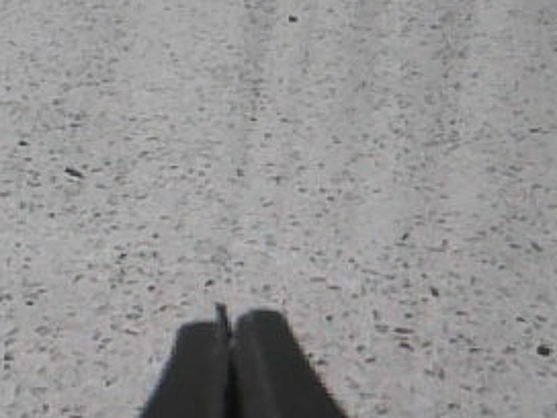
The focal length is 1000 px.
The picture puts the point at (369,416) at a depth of 20.4 cm.
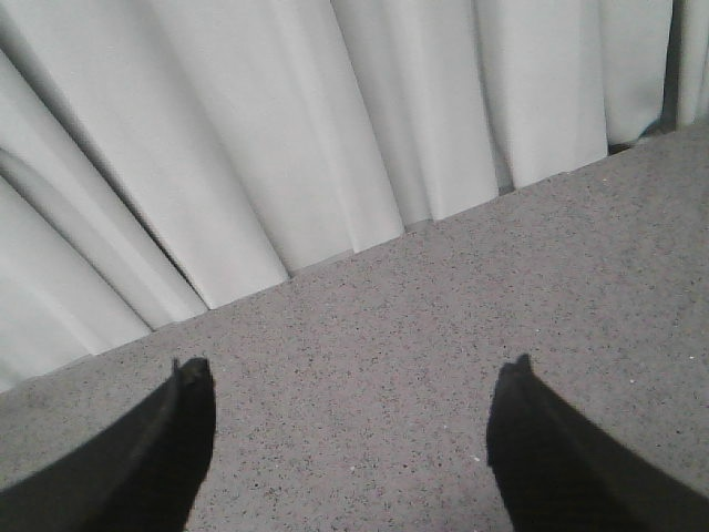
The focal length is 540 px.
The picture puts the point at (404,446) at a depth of 50.5 cm.
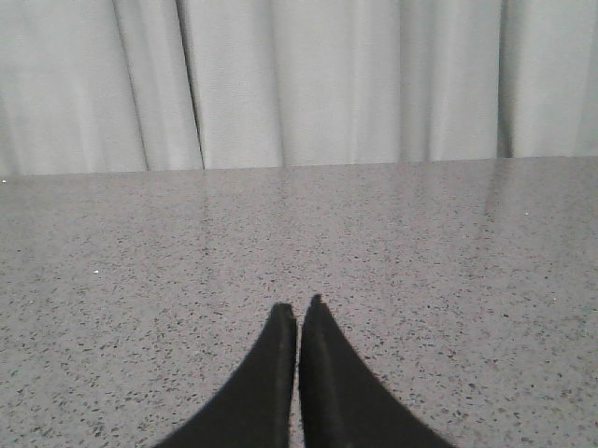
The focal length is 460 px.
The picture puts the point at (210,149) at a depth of 60.1 cm.
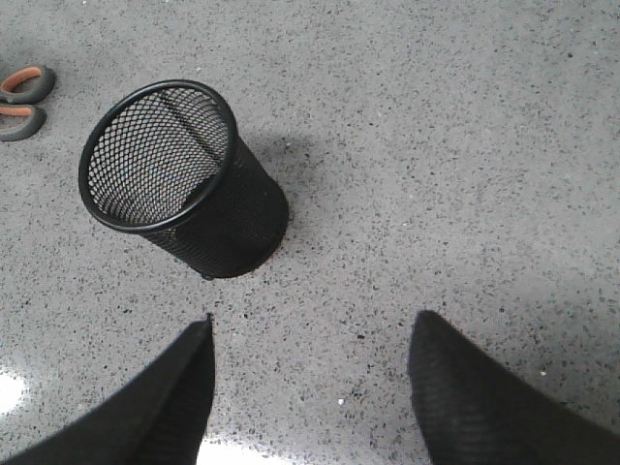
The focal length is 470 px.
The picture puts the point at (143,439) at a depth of 6.9 cm.
